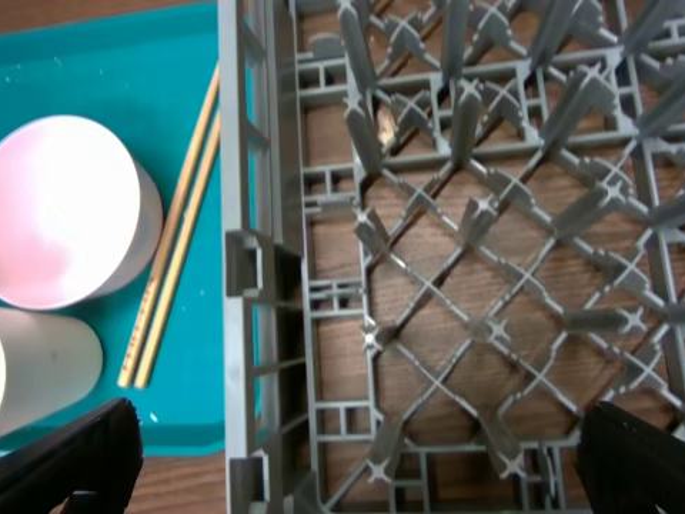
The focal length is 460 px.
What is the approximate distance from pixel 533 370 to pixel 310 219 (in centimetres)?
15.9

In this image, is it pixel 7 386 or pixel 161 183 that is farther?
pixel 161 183

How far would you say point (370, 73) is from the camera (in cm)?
26.8

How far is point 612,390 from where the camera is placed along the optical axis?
0.243m

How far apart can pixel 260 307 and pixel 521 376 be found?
0.154 meters

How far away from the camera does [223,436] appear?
0.287 m

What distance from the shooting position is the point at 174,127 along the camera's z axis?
0.332 metres

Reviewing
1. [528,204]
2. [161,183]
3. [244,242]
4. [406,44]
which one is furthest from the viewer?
[161,183]

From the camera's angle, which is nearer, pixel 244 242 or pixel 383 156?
pixel 244 242

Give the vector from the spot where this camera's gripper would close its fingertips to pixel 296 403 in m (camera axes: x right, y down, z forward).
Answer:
(-0.029, 0.049, 0.171)

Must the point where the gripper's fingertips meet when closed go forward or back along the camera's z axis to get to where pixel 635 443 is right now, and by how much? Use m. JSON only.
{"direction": "back", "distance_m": 0.020}

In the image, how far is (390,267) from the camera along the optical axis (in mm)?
287

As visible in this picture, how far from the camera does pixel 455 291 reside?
0.911 feet

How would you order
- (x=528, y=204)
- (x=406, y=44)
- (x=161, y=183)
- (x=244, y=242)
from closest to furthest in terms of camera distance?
(x=244, y=242), (x=528, y=204), (x=406, y=44), (x=161, y=183)

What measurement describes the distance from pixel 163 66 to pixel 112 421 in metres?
0.319

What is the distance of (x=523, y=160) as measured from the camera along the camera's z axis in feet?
0.916

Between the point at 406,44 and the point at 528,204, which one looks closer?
the point at 528,204

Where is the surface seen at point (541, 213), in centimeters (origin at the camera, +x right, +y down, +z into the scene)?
(11.3, -2.5, 25.9)

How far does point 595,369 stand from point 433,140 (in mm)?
163

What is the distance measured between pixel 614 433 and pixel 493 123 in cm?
23.9

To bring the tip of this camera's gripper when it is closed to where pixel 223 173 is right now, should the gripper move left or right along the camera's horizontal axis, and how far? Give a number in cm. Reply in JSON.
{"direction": "left", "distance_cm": 5.6}

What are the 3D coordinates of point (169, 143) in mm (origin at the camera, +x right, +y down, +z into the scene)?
(-122, -80, 331)

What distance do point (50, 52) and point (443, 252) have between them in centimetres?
33.4

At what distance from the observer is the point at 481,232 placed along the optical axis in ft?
0.774

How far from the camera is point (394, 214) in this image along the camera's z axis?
0.288 m

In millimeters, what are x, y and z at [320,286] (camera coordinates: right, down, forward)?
(-13, 18, 283)

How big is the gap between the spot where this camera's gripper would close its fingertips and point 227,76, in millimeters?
177
